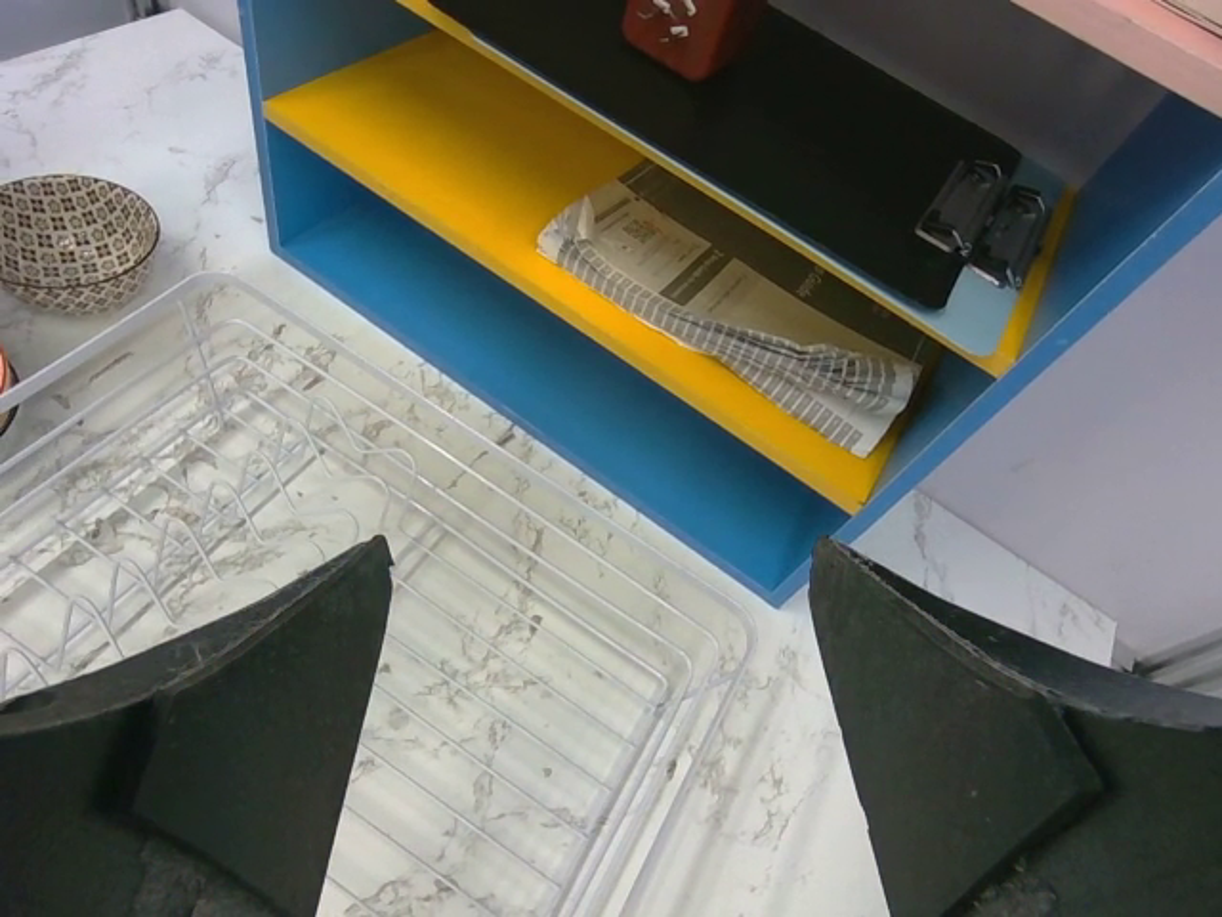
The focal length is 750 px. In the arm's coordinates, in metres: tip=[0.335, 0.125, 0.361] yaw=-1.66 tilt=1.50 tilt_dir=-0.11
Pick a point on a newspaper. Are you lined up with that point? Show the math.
Newspaper: at (821, 371)
Spot straight below the gripper: (442, 851)
Offset right in the image ≈ 0.179 m
Offset up in the image ≈ 0.234 m
Image right, in the arm's axes = (cos(yaw), sin(yaw)) = (cos(-1.66), sin(-1.66)) = (-0.089, -0.996)
Image up, in the arm's axes = (-sin(yaw), cos(yaw)) = (0.996, -0.089)
Move = offset right × image right + offset up × image up = 0.179 × (-0.089, -0.996) + 0.234 × (0.996, -0.089) = (0.217, -0.199) m
Target = tip + move = (0.335, 0.125) + (0.217, -0.199) = (0.552, -0.074) m
Distance to move = √(0.217² + (-0.199)²) = 0.294 m
Lined up (within 0.02 m)? 0.294 ≥ 0.02, so no
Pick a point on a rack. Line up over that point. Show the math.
Rack: at (218, 463)
Spot straight below the gripper: (442, 851)
Offset right in the image ≈ -0.180 m
Offset up in the image ≈ 0.233 m
Image right, in the arm's axes = (cos(yaw), sin(yaw)) = (cos(-1.66), sin(-1.66)) = (-0.089, -0.996)
Image up, in the arm's axes = (-sin(yaw), cos(yaw)) = (0.996, -0.089)
Move = offset right × image right + offset up × image up = -0.180 × (-0.089, -0.996) + 0.233 × (0.996, -0.089) = (0.248, 0.159) m
Target = tip + move = (0.335, 0.125) + (0.248, 0.159) = (0.583, 0.284) m
Distance to move = √(0.248² + 0.159²) = 0.295 m
Lined up before the move (within 0.02 m)? 0.295 ≥ 0.02, so no
